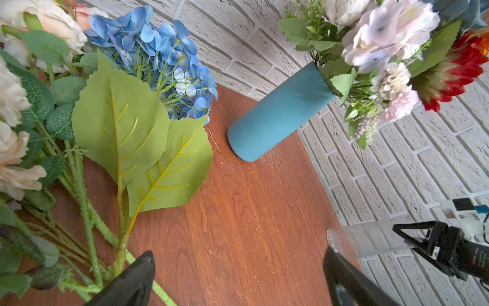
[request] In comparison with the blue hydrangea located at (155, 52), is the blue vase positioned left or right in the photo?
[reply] right
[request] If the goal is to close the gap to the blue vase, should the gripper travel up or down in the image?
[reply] up
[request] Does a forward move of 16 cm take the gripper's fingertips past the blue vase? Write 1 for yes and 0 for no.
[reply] 0
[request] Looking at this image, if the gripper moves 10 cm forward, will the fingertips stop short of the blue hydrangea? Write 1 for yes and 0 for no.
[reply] 1
